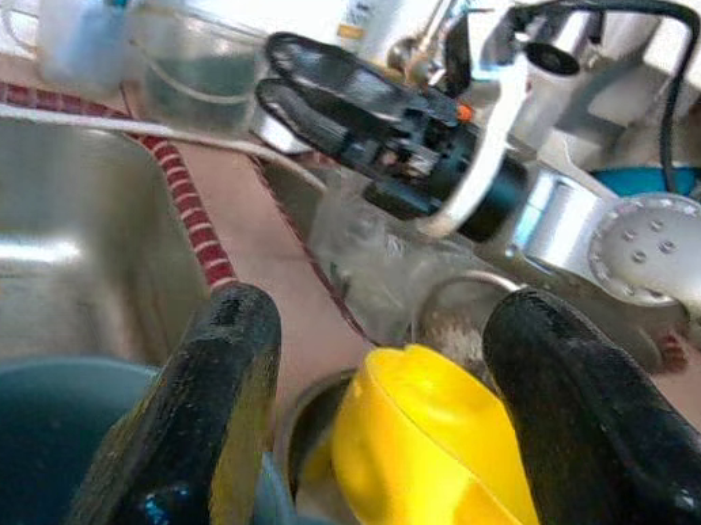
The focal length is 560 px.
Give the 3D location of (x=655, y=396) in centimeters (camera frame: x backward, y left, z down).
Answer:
(-6.8, -3.8, 1.7)

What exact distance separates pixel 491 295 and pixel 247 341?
60.9cm

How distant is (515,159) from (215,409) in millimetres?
240

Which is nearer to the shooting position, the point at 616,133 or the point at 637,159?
the point at 637,159

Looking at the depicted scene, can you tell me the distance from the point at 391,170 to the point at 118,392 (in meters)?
0.164

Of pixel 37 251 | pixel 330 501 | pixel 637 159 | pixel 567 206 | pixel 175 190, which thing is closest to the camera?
pixel 330 501

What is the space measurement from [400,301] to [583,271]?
0.365 meters

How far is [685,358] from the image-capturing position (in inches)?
21.36

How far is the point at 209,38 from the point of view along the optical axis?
17.03 inches

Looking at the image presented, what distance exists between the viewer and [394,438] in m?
0.174

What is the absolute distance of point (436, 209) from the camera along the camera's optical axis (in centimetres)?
26.2

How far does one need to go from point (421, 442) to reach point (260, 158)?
1.296 ft

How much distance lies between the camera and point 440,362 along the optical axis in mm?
273

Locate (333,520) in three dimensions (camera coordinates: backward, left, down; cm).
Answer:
(-19.2, 0.6, 9.3)

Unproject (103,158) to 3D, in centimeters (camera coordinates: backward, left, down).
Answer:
(-45.0, 20.5, -8.7)

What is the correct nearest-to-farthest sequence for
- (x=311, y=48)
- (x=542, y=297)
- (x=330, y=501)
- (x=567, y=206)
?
(x=542, y=297) < (x=330, y=501) < (x=311, y=48) < (x=567, y=206)

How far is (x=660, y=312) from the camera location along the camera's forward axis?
241 millimetres

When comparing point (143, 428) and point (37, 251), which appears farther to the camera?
point (37, 251)

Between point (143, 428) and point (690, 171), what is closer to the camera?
point (143, 428)

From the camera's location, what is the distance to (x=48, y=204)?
0.463 meters

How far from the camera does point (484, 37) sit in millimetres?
255

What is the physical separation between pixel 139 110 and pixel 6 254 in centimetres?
17.3

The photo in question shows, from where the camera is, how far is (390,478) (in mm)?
172
